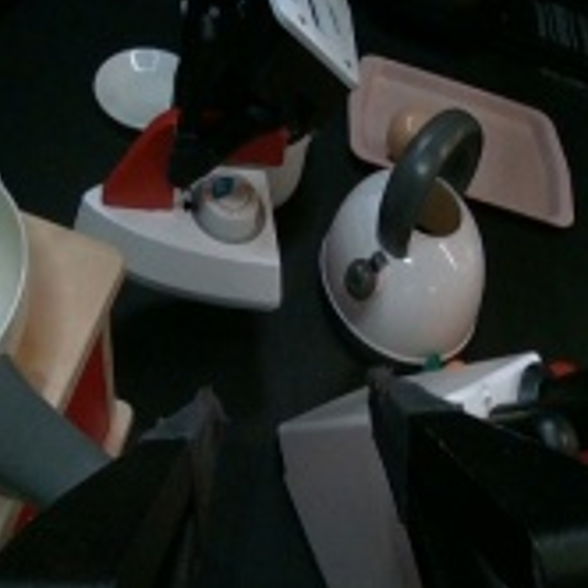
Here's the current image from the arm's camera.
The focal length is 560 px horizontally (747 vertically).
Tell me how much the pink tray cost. I can't tell what the pink tray cost from a photo.
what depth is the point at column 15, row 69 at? 51.3 centimetres
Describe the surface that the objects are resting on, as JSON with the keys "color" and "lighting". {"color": "black", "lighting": "dim"}
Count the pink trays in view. One pink tray
